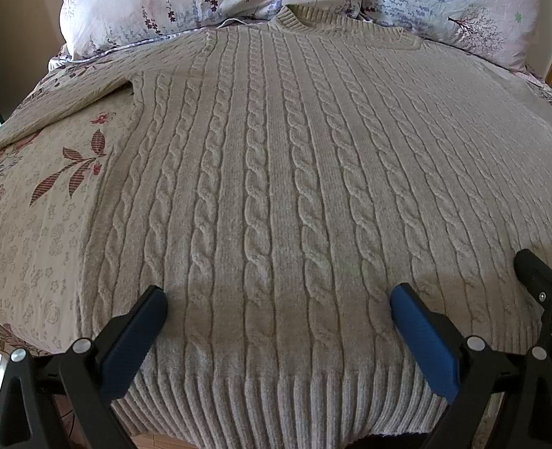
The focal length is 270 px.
[request] How far back from the lens is the point at (294, 53)? A rough figure will do.
[reply] 0.23 meters.
[request] The point at (152, 60) and the point at (212, 266): which is further from the camera?
[reply] The point at (152, 60).
[request] Looking at this photo, what's the depth of the point at (321, 183)? A rough figure will do.
[reply] 0.13 meters.
[request] What is the distance between the camera and the point at (248, 408)? A rough figure will do.
[reply] 0.08 meters.
[request] I need to know which is nearer the camera, the point at (350, 133) or the point at (180, 401).
[reply] The point at (180, 401).
